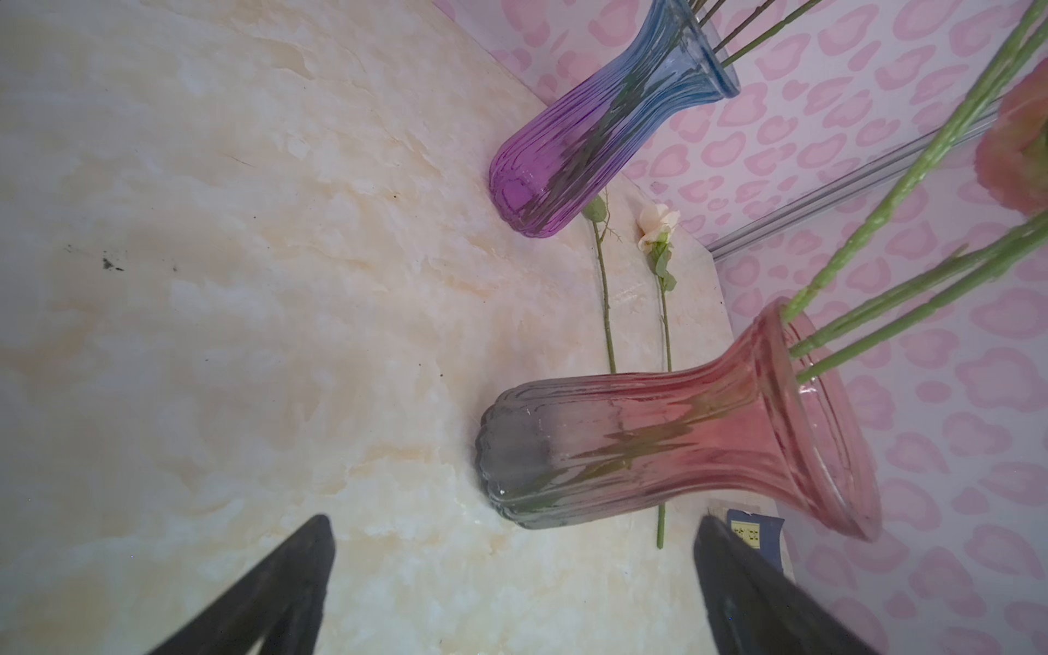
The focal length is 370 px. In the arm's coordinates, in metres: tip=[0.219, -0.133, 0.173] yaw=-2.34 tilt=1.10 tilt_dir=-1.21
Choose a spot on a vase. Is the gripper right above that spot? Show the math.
Vase: pixel (595, 446)
Where the gripper would land: (315, 533)
Error right in the picture ≈ 0.114 m
Error up in the picture ≈ 0.042 m
Picture right, in the arm's axes = (cos(yaw), sin(yaw)) = (cos(-2.34), sin(-2.34)) = (-0.696, -0.718)
Picture up, in the arm's axes = (-sin(yaw), cos(yaw)) = (0.718, -0.696)
Move = error right · picture right + error up · picture up = 0.114 · (-0.696, -0.718) + 0.042 · (0.718, -0.696) = (-0.049, -0.111) m
Goal = tip + move = (0.219, -0.133) + (-0.049, -0.111) = (0.170, -0.244) m
Length of the move = √((-0.049)² + (-0.111)²) = 0.121 m
Lined up (within 0.02 m)? 0.121 ≥ 0.02, so no
